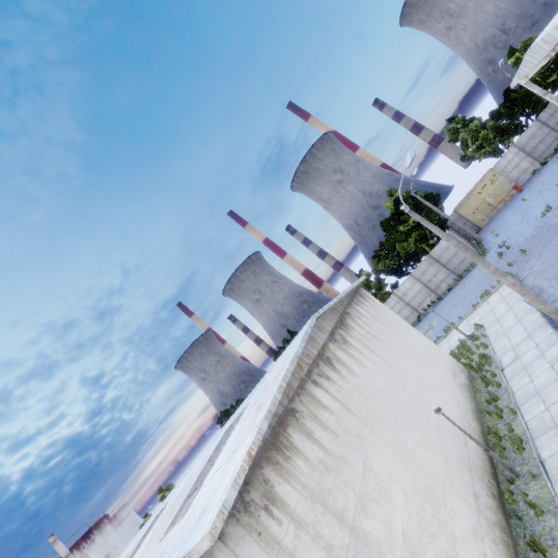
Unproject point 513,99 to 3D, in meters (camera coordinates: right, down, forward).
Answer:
(26.09, -20.01, 36.19)

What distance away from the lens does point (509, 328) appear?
19.2 metres

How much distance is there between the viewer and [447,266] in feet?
111

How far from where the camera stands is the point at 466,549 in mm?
9362

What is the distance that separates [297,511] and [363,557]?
1760 millimetres

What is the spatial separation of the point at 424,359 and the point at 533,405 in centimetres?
474

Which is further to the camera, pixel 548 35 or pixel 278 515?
pixel 548 35

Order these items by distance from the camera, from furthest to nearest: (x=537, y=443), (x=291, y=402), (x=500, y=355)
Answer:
(x=500, y=355) > (x=537, y=443) > (x=291, y=402)

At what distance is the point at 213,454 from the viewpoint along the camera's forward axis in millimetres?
13062

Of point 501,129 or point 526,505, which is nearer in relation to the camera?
point 526,505

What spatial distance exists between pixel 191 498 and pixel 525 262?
24.7 m

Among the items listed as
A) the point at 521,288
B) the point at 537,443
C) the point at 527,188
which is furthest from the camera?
the point at 527,188

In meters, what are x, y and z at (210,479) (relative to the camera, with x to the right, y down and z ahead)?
(-1.90, 5.53, 9.44)

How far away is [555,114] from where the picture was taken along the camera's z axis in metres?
33.9

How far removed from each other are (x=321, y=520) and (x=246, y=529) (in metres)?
1.94

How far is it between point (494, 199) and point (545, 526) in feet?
120

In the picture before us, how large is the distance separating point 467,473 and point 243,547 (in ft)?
30.5

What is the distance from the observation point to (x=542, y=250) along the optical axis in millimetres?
22097

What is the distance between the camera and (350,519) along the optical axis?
26.7ft

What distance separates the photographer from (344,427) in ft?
34.1

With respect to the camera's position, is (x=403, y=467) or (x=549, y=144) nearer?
(x=403, y=467)

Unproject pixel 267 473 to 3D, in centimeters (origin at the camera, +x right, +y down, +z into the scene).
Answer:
(-26, 445, 784)

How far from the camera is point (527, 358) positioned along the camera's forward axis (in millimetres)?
16014
